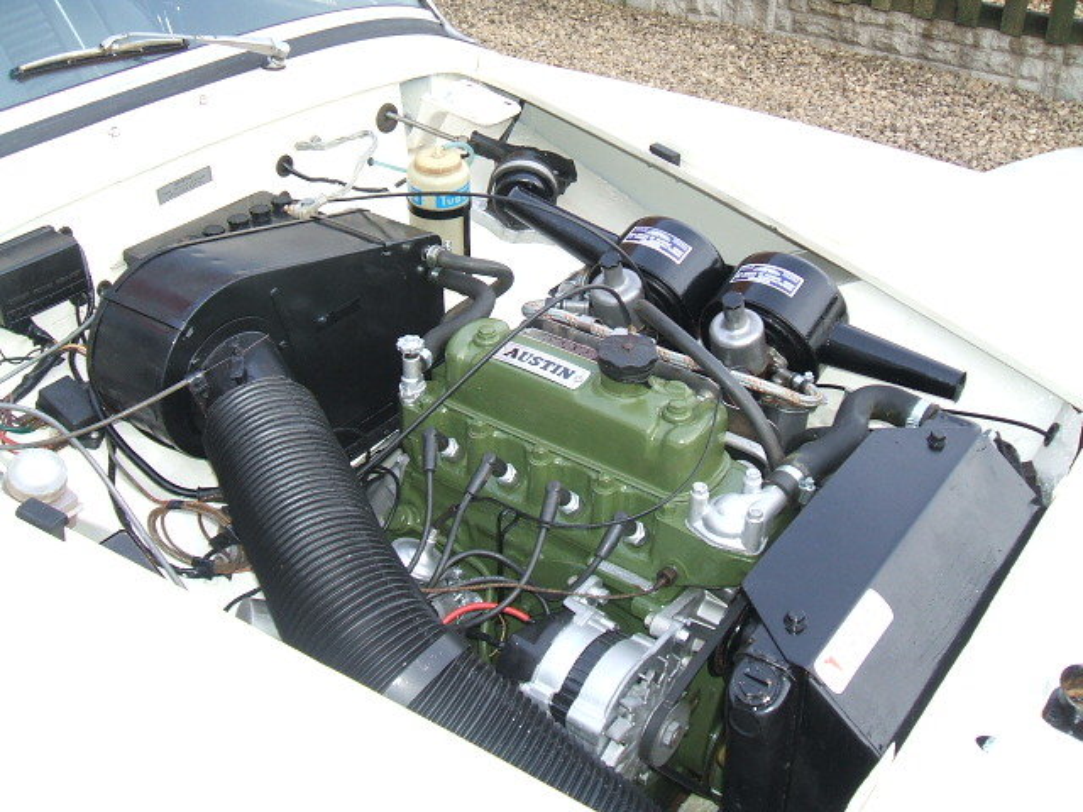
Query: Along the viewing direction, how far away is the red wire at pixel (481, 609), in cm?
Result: That's 197.2 cm.
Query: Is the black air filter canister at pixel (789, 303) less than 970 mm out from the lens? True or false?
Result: false
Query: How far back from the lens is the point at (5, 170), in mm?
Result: Roughly 2195 mm from the viewpoint.
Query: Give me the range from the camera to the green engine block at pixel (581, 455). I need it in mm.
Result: 1985 mm from the camera.
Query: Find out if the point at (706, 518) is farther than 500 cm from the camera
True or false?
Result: false
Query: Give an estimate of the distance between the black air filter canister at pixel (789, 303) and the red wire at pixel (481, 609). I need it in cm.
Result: Straight line: 52.0 cm.
